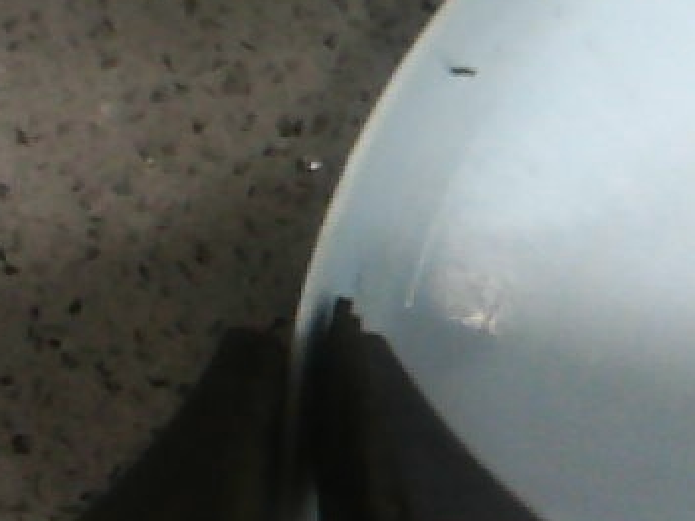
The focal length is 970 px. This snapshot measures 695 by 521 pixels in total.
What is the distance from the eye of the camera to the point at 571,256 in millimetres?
138

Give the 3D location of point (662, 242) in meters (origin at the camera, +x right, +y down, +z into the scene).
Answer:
(0.044, -0.003, 0.138)

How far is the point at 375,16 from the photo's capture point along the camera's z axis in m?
0.129

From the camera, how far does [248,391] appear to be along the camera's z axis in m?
0.103

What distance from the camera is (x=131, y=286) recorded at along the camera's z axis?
5.14 inches

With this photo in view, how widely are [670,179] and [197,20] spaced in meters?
0.069

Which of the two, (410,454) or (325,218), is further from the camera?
(325,218)

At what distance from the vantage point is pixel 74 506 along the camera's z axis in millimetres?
133

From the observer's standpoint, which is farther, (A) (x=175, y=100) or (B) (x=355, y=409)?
(A) (x=175, y=100)

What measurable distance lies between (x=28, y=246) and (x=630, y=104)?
0.084m

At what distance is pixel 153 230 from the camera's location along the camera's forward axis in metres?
0.130

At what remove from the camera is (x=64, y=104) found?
0.127 metres

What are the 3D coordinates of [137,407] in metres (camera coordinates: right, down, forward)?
(-0.028, 0.020, 0.132)

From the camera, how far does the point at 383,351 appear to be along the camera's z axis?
0.382 feet

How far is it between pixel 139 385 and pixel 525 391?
54 mm

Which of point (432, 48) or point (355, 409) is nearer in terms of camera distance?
point (355, 409)

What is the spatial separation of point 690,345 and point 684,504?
2.2 centimetres

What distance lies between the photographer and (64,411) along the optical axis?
13.2cm

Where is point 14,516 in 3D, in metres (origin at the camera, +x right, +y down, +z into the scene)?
(-0.045, 0.034, 0.133)

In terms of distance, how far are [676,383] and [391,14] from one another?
6.5 centimetres
